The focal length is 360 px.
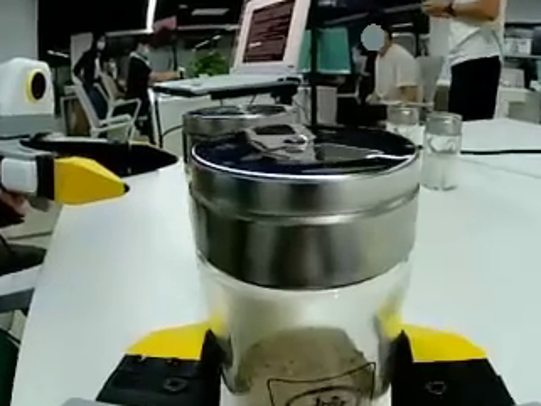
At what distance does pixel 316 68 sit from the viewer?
5.720 feet

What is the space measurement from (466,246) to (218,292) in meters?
0.250

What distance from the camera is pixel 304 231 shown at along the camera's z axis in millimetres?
63

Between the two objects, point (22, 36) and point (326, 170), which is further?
point (22, 36)

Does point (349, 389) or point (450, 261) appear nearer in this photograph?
point (349, 389)

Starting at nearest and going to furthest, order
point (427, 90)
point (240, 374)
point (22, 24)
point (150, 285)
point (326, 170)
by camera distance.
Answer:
point (326, 170)
point (240, 374)
point (150, 285)
point (427, 90)
point (22, 24)

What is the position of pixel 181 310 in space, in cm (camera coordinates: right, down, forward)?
(-5.7, 6.8, 21.3)

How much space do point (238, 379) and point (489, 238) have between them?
26.9cm

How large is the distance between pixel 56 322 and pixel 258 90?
0.636 metres

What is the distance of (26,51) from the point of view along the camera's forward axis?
3.068 metres

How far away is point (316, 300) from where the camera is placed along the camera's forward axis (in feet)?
0.224

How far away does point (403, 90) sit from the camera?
200.4 centimetres

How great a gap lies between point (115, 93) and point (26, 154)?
3.489 meters

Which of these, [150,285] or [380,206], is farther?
[150,285]

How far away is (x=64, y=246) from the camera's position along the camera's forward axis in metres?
0.293

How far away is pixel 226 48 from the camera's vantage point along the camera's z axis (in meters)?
4.901

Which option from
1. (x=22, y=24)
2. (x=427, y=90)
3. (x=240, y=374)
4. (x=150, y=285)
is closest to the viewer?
(x=240, y=374)

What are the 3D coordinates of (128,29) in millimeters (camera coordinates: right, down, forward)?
(-2199, -2534, 4612)

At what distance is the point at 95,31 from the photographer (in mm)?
4415

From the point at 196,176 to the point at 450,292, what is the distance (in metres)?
0.200

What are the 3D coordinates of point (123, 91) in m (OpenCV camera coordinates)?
(-1.495, -1.075, 3.246)

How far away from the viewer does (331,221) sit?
0.204 feet
